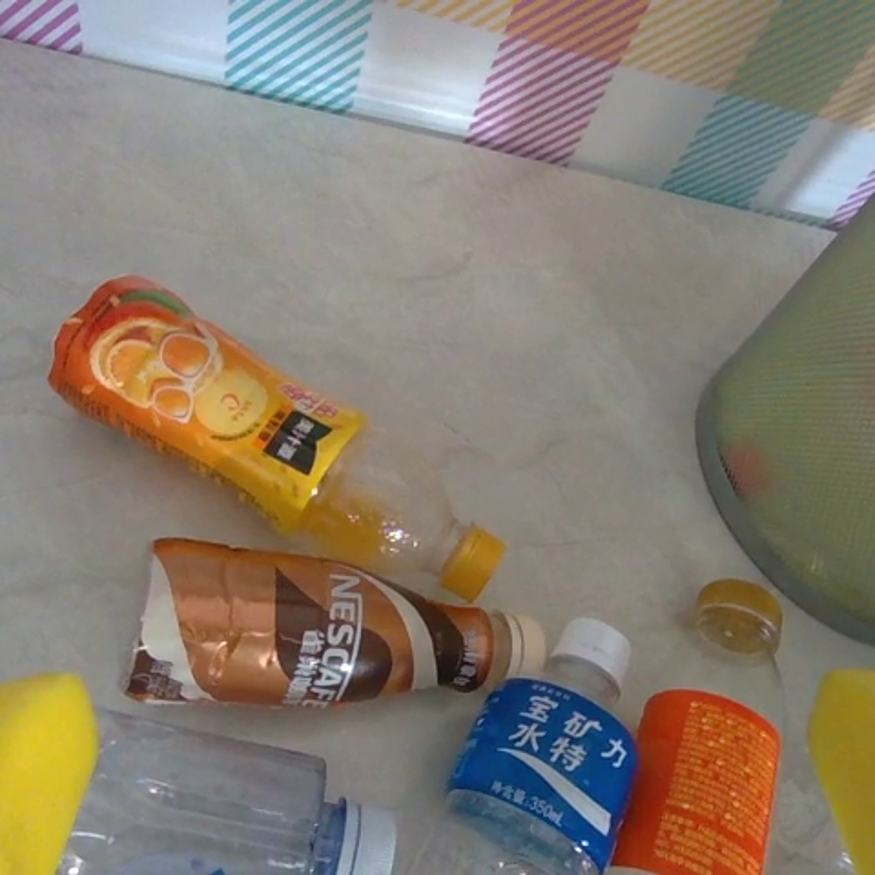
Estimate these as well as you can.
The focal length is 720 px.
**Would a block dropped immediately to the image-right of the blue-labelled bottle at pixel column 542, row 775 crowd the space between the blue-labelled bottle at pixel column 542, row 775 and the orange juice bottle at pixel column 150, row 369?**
no

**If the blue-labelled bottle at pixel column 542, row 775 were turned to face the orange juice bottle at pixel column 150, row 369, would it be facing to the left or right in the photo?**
left

